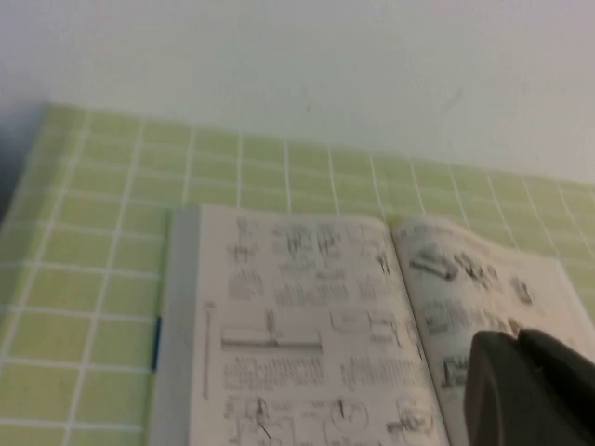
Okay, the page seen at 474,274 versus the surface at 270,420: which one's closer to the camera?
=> the surface at 270,420
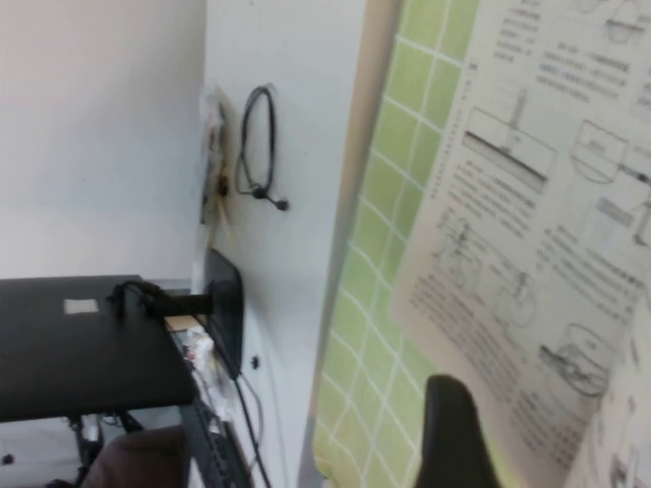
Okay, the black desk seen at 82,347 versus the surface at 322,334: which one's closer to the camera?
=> the surface at 322,334
